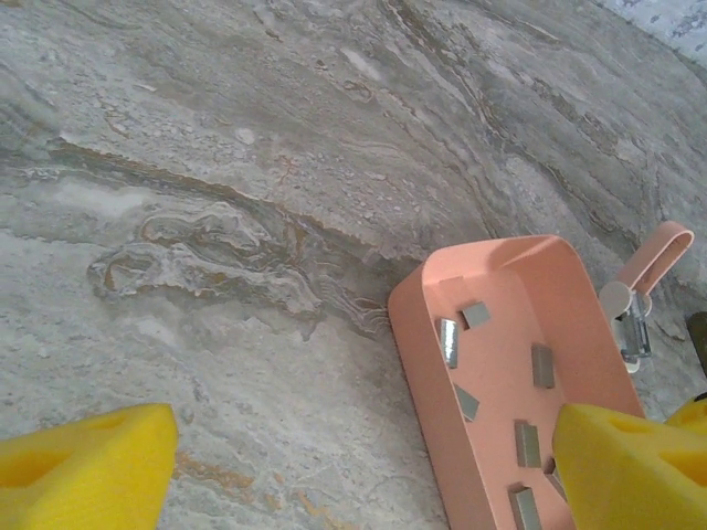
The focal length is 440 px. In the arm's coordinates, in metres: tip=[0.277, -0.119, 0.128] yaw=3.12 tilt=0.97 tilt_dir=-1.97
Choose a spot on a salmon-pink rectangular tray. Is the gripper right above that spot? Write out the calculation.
Salmon-pink rectangular tray: at (531, 282)
Spot straight below the gripper: (239, 445)
Gap right in the image ~ 0.181 m
Gap up in the image ~ 0.105 m
Image right, in the arm's axes = (cos(yaw), sin(yaw)) = (cos(3.12), sin(3.12)) = (-1.000, 0.022)
Image up, in the arm's axes = (-sin(yaw), cos(yaw)) = (-0.022, -1.000)
Move = gap right * image right + gap up * image up = 0.181 * (-1.000, 0.022) + 0.105 * (-0.022, -1.000) = (-0.183, -0.101) m
Goal = tip + move = (0.277, -0.119) + (-0.183, -0.101) = (0.094, -0.220) m
Distance to move = sqrt((-0.183)**2 + (-0.101)**2) = 0.209 m
Lined up (within 0.02 m)? 0.209 >= 0.02, so no
